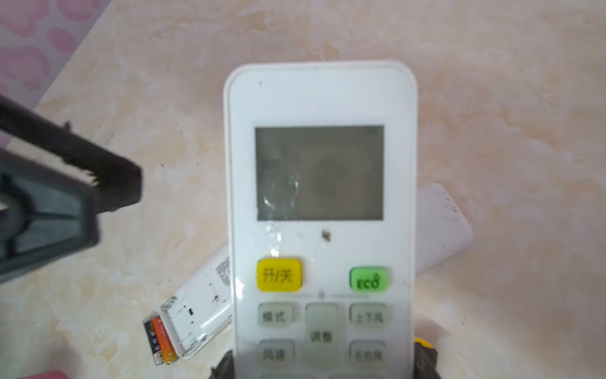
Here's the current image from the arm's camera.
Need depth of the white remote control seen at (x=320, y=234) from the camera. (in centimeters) 7.8
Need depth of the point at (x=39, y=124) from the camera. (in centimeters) 10.9
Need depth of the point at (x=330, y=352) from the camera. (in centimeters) 7.7
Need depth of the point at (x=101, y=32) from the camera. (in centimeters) 44.5
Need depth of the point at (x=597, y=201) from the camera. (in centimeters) 19.5
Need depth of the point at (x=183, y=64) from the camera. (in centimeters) 37.3
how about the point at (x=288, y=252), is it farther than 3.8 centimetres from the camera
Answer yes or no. Yes
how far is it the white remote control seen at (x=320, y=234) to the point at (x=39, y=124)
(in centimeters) 11.0
